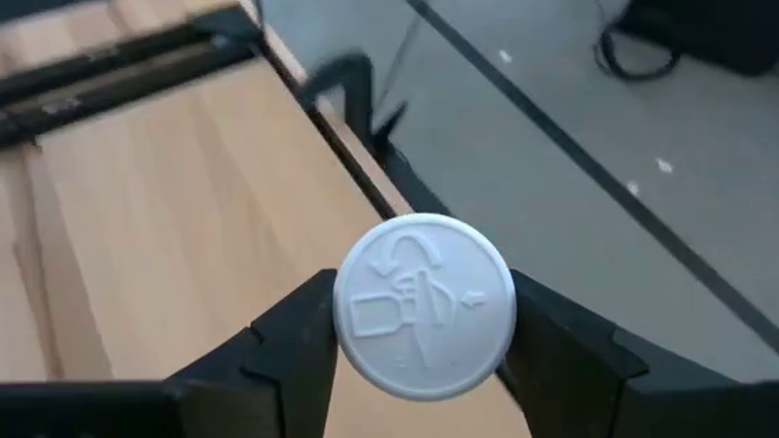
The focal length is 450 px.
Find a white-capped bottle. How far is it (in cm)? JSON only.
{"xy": [424, 305], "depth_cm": 9.2}
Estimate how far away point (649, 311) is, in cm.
126.3
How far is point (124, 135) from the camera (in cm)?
36.2
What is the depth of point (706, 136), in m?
1.632
